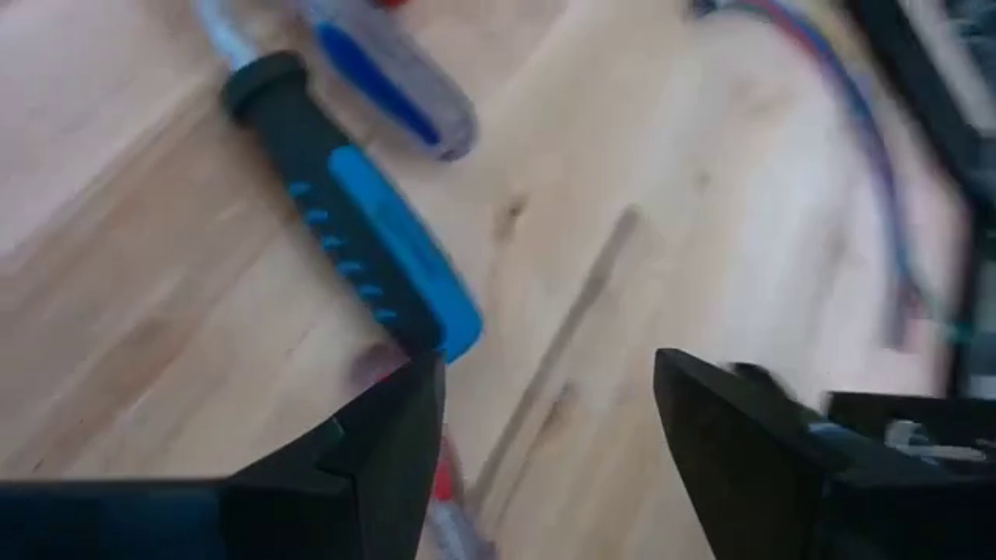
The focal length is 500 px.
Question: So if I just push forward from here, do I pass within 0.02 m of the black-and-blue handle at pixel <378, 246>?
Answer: No

